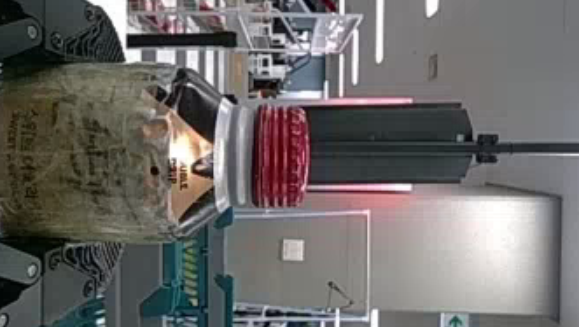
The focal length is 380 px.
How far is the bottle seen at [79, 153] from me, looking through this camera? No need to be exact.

12 centimeters

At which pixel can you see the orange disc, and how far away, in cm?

orange disc not visible

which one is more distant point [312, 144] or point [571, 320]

point [571, 320]

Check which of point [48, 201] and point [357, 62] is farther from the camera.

point [357, 62]

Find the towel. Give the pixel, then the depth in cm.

no towel visible

